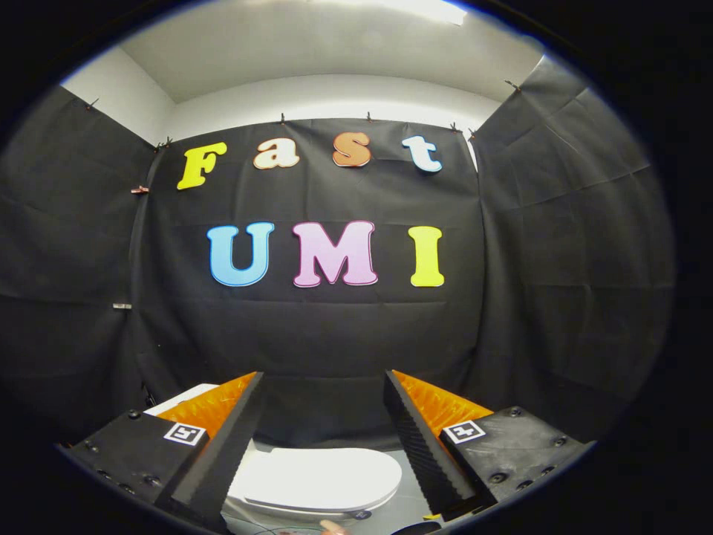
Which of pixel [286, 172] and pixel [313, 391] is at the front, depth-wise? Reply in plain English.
It looks like pixel [313, 391] is nearer.
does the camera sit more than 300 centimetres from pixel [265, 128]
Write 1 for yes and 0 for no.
0
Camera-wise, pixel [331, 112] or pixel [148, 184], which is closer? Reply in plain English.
Pixel [148, 184].
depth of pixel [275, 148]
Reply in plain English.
It's 121 centimetres away.
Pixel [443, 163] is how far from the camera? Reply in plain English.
Close to 126 centimetres.
